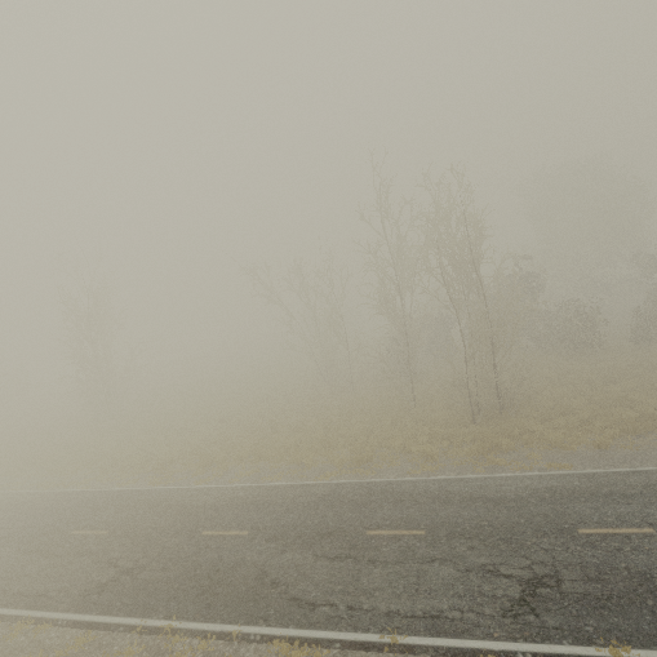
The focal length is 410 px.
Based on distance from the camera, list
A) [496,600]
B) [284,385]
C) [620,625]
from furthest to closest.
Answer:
[284,385] → [496,600] → [620,625]

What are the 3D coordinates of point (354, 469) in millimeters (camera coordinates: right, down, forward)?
(1102, 6095, 17484)

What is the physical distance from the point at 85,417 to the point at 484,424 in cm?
3315

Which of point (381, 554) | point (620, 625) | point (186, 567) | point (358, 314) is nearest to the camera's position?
point (620, 625)

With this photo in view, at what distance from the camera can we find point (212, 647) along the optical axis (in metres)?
9.50

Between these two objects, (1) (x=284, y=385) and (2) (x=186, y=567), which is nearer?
(2) (x=186, y=567)

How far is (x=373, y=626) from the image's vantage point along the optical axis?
9173 mm

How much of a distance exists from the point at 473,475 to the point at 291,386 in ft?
70.4

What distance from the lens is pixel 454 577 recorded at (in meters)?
10.2

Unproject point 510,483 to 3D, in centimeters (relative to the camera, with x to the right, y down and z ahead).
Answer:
(631, 543, 1418)

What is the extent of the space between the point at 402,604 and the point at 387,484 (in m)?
5.96

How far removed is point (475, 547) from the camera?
11.1 m

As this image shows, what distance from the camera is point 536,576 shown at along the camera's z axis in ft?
32.1

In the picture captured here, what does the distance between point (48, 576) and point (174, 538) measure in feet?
13.1

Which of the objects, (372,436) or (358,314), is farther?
(358,314)

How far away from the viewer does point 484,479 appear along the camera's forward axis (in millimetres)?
14768

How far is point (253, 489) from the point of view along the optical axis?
16.9 m

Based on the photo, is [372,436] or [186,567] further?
[372,436]

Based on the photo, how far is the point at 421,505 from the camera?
13.6m

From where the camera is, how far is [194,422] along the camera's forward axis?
28.9 meters

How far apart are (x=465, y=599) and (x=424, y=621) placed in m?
1.15
